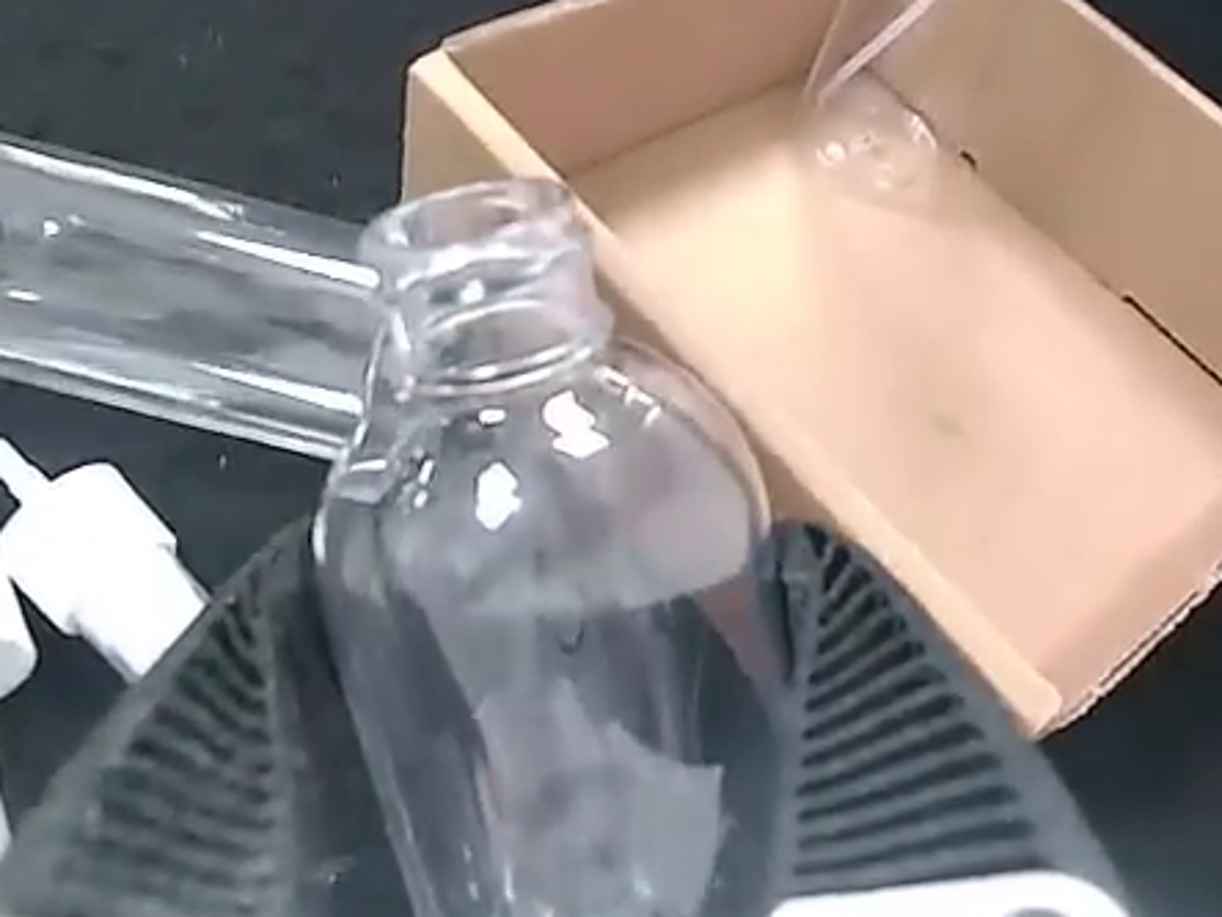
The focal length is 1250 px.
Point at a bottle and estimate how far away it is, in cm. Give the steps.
Location: (31, 262)
Edge pixels: (37, 383), (94, 159)
Apparent span = √((94 − 37)² + (383 − 159)²) = 231 px
Real span ≈ 4.1 cm
Distance = focal length × real span / apparent span = 1250 × 4.1 / 231 = 22.2 cm
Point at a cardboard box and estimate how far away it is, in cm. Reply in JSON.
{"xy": [1052, 381], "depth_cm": 28.9}
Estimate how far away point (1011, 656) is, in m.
0.182
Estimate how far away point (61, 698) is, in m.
0.201
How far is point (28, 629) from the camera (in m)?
0.205
